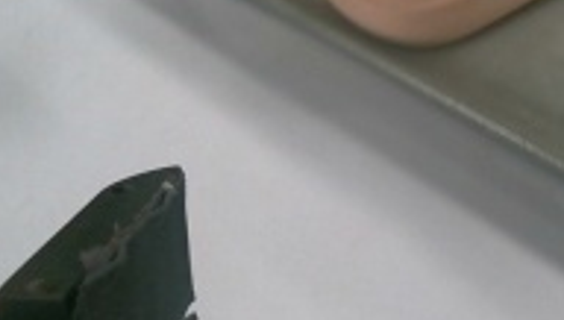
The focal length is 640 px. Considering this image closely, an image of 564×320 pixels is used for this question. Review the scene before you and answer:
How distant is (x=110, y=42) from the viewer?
360 mm

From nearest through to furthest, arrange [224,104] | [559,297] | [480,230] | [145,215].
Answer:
[145,215]
[559,297]
[480,230]
[224,104]

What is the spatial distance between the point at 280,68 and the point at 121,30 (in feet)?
0.315

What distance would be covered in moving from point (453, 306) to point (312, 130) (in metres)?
0.108

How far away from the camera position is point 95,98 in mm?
334

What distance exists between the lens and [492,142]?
284mm

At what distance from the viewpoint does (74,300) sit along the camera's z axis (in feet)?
0.221

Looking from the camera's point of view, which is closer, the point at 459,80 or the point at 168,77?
the point at 459,80

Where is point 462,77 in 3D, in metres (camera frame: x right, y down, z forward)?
(0.089, -0.041, 0.308)

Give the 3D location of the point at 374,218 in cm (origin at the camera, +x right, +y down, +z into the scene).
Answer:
(4.0, 2.5, 26.8)

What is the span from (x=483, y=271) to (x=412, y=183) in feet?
0.168

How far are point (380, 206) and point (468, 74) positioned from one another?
0.290 ft

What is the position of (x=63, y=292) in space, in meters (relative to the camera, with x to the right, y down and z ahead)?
(-0.022, 0.013, 0.067)

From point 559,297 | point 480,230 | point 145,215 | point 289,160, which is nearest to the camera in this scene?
point 145,215

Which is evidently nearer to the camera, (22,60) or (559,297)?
(559,297)

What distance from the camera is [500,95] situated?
0.976ft

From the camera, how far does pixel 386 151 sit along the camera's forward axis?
0.947ft

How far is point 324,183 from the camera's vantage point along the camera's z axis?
0.283 metres

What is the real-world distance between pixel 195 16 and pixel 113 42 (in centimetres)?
4.6

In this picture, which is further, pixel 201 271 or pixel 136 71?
pixel 136 71

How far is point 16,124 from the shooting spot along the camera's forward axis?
0.329 metres

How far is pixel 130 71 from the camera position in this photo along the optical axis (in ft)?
1.126

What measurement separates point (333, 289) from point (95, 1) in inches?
9.18
